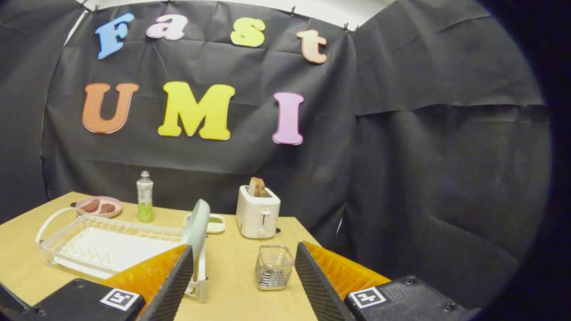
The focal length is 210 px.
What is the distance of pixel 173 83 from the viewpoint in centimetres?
82.6

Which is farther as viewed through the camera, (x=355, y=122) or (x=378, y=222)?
(x=355, y=122)

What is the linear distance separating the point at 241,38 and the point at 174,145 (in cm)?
75.1

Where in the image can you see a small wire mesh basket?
(274, 267)

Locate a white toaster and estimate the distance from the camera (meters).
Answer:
[258,212], 0.667 meters

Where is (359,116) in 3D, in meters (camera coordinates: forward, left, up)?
(1.146, -0.439, 0.291)

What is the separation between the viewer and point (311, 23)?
42.98 inches

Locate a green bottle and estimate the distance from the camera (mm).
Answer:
[145, 197], 606 mm

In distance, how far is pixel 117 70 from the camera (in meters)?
0.687

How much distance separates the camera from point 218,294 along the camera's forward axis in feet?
1.119

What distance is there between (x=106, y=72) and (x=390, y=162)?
1.463m

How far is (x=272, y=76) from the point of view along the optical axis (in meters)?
1.022

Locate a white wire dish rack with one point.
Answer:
[109,244]

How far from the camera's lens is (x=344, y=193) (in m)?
1.177

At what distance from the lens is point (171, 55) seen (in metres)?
0.795

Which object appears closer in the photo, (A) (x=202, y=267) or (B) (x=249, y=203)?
(A) (x=202, y=267)

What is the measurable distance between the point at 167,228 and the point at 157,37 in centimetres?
104.6

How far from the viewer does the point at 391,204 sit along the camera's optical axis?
2.697 ft

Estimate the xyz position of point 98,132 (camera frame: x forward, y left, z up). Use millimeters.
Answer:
(682, 867, 165)

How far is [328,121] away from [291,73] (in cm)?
36.7

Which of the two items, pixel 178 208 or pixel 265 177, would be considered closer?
pixel 178 208

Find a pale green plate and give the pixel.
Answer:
(197, 226)
